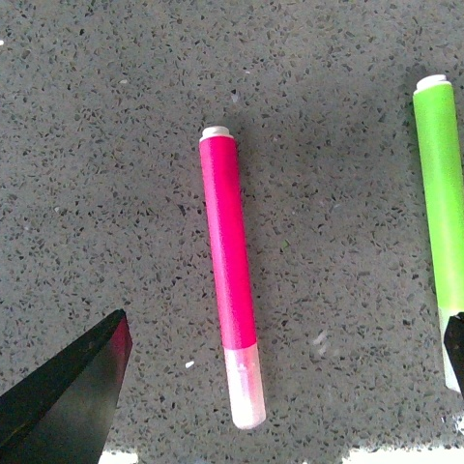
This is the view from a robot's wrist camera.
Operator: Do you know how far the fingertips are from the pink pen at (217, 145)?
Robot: 0.089 meters
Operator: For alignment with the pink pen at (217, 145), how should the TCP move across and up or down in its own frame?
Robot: left 0.022 meters, then up 0.022 meters
